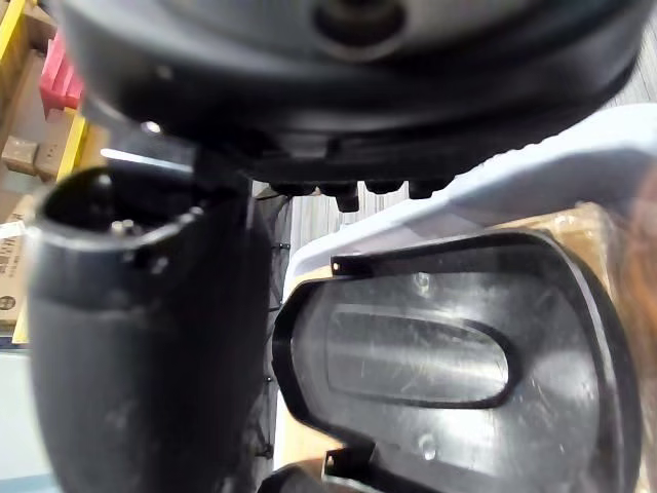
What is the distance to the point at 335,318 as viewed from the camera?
10.71 inches

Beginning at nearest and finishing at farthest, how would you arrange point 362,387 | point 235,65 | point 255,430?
point 235,65, point 255,430, point 362,387

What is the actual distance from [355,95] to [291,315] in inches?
11.30

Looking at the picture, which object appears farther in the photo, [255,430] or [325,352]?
[325,352]

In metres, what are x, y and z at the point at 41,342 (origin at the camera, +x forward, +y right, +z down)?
(0.044, -0.043, 0.012)

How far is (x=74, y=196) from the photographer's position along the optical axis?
4.9 centimetres

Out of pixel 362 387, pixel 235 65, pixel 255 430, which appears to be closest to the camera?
pixel 235 65

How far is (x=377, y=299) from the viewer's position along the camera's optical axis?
237 millimetres

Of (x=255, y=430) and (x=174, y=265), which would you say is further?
(x=255, y=430)

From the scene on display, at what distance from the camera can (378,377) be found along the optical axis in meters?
0.223

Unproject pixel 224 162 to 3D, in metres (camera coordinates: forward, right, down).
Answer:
(0.059, -0.022, -0.018)

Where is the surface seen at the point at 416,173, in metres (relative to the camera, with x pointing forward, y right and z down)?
(0.070, 0.018, -0.019)

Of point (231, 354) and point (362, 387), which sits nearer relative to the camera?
point (231, 354)

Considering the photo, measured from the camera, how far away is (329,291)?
0.934 feet

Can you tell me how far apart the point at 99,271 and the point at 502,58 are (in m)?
0.066

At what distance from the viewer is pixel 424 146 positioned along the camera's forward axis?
0.061m

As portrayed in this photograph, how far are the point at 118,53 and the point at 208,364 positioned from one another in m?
0.052

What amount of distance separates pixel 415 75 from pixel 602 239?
0.166 m

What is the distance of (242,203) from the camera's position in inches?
2.37

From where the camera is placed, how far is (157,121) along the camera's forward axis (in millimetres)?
52

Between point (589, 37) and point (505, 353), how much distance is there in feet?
0.501

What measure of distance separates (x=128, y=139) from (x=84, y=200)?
0.012m

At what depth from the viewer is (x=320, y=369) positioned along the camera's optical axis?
10.79 inches
